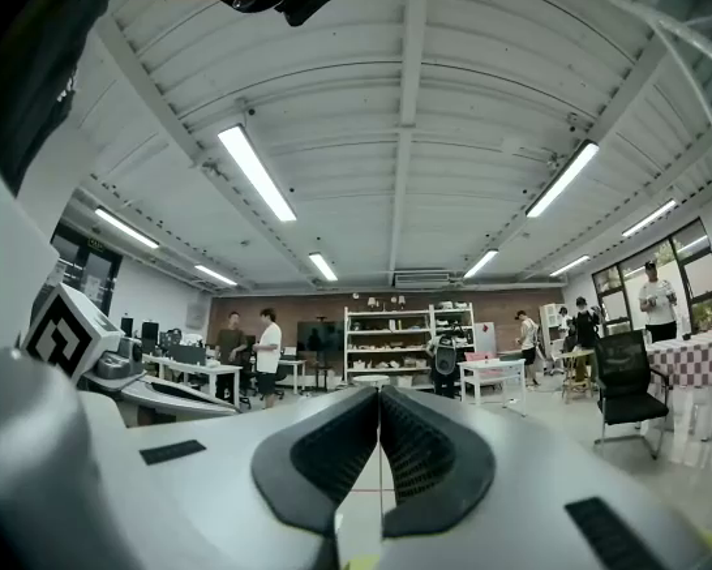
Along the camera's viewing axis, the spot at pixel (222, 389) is 2.4 m out.
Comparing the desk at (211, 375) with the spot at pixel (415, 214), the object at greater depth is the spot at pixel (415, 214).
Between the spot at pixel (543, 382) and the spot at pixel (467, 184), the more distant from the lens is the spot at pixel (543, 382).
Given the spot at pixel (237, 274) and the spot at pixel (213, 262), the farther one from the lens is the spot at pixel (237, 274).
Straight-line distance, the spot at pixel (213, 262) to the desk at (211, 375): 2.7 m.
